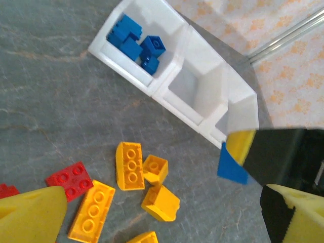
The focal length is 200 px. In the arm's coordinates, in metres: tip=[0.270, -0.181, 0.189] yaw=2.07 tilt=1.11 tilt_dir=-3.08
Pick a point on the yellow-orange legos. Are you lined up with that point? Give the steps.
Yellow-orange legos: at (130, 164)
Going straight down, the gripper lands at: (57, 214)
Offset right in the picture ≈ 0.076 m
Offset up in the picture ≈ 0.066 m
Picture right, in the arm's axes = (cos(yaw), sin(yaw)) = (cos(2.07), sin(2.07)) = (-0.479, 0.878)
Picture up, in the arm's axes = (-sin(yaw), cos(yaw)) = (-0.878, -0.479)
Move = offset right × picture right + offset up × picture up = 0.076 × (-0.479, 0.878) + 0.066 × (-0.878, -0.479) = (-0.094, 0.035) m
Goal = tip + move = (0.270, -0.181) + (-0.094, 0.035) = (0.176, -0.146) m
Length of the move = √((-0.094)² + 0.035²) = 0.100 m
Lined up (within 0.02 m)? 0.100 ≥ 0.02, so no
